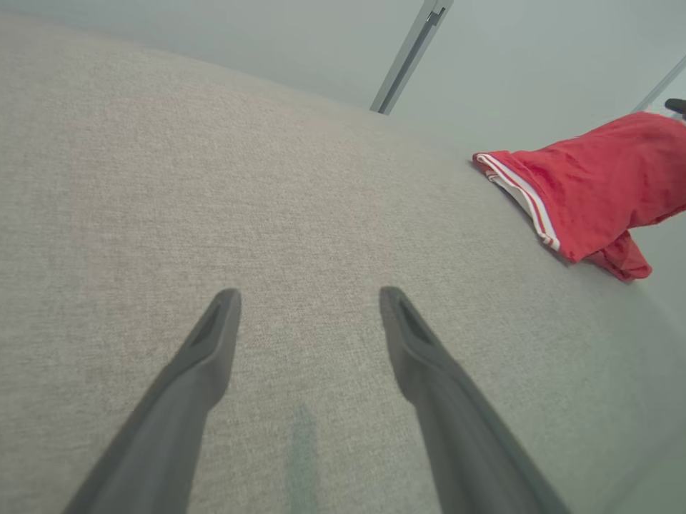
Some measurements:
Tell me the distance between the spot at pixel (x=635, y=180) and the spot at pixel (x=591, y=435). [centimetres] -> 31.2
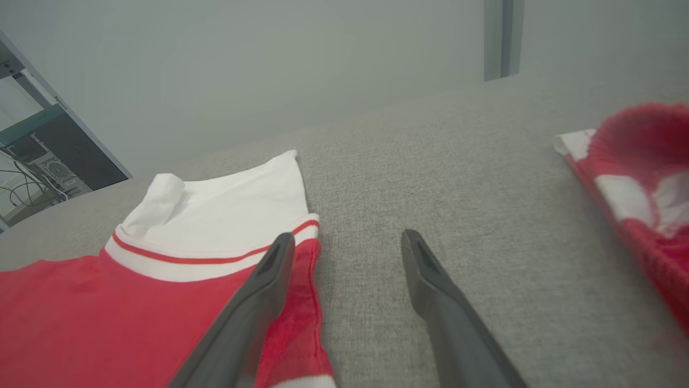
Tell me the distance between the spot at pixel (x=122, y=164) and the spot at pixel (x=427, y=235). [centimetres] -> 82.9
